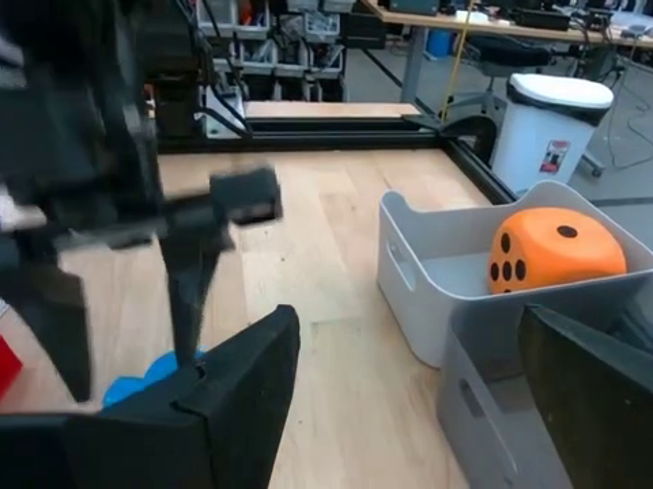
Which side of the image centre has room free of the orange soft die at (557, 249), right or left? left
If a tag for the gripper must sit beside it facing away from the orange soft die at (557, 249), should it go on the gripper's right or left side? left
